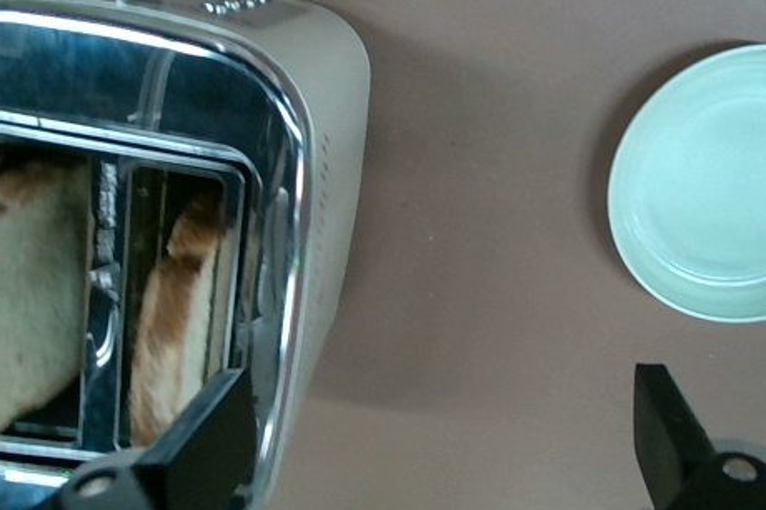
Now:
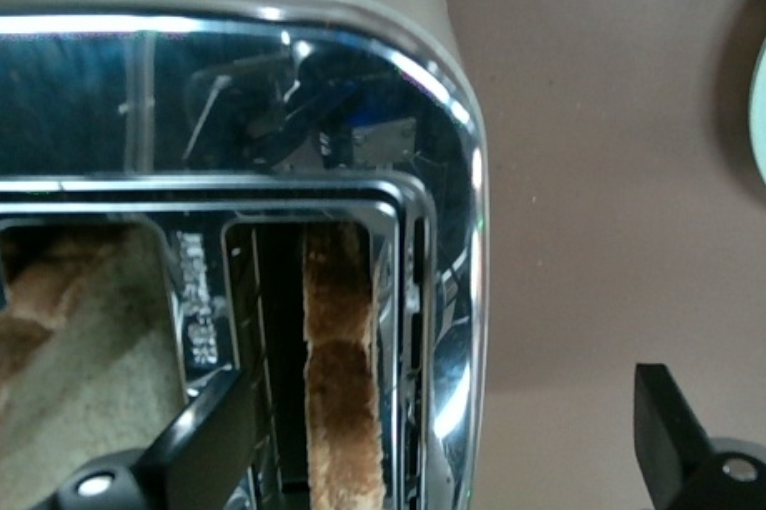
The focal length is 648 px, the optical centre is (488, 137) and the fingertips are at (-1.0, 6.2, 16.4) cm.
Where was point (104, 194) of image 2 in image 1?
[63, 131]
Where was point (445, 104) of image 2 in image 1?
[280, 111]
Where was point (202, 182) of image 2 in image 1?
[124, 133]
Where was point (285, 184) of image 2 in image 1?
[176, 145]
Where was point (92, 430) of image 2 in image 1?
[18, 287]
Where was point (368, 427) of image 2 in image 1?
[186, 301]
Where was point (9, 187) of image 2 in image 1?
[7, 116]
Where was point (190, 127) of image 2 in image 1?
[123, 97]
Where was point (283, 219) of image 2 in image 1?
[172, 168]
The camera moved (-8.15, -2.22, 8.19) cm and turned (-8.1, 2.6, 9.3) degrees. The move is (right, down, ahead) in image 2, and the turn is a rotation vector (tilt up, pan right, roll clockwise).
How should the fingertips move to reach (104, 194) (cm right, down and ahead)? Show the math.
In image 1: (63, 131)
Lens distortion: small
With the camera's turn undone = (63, 131) rotated by (8.1, -2.6, -9.3) degrees = (15, 112)
Shift in x = 15 - 104 = -89 px
Pixels from centre = 15 - 488 = -473 px
Depth = (focal length * move right - pixels from centre * move ahead) / shift = (648 * (-8.15) - (-473) * 8.19) / (-89) = (-5281.2 - (-3873.87)) / (-89) = -1407.33 / (-89) = 15.8 cm
Right of the camera = (x - centre x) * depth / focal length = (104 - 488) * 15.8 / 648 = -9.4 cm
Down from the camera = (y - centre y) * depth / focal length = (194 - 137) * 15.8 / 648 = 1.4 cm
From the fingertips = (right, down, depth) - fingertips = (-9.4, 1.4, 15.8) - (-1.0, 6.2, 16.4) = (-8.4, -4.8, -0.6) cm
If I closed now, would that point be between the fingertips? no
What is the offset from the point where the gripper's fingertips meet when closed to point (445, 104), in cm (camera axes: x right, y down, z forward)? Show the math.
In image 1: (280, 111)
Lens distortion: small
With the camera's turn undone = (280, 111) rotated by (8.1, -2.6, -9.3) degrees = (235, 55)
Shift in x = 235 - 445 = -210 px
Pixels from centre = 235 - 488 = -253 px
Depth = (focal length * move right - pixels from centre * move ahead) / shift = (648 * (-8.15) - (-253) * 8.19) / (-210) = (-5281.2 - (-2072.07)) / (-210) = -3209.13 / (-210) = 15.3 cm
Right of the camera = (x - centre x) * depth / focal length = (445 - 488) * 15.3 / 648 = -1.0 cm
Down from the camera = (y - centre y) * depth / focal length = (104 - 137) * 15.3 / 648 = -0.8 cm
From the fingertips = (right, down, depth) - fingertips = (-1.0, -0.8, 15.3) - (-1.0, 6.2, 16.4) = (0.0, -7.0, -1.1) cm
If I closed now, would that point be between the fingertips? no
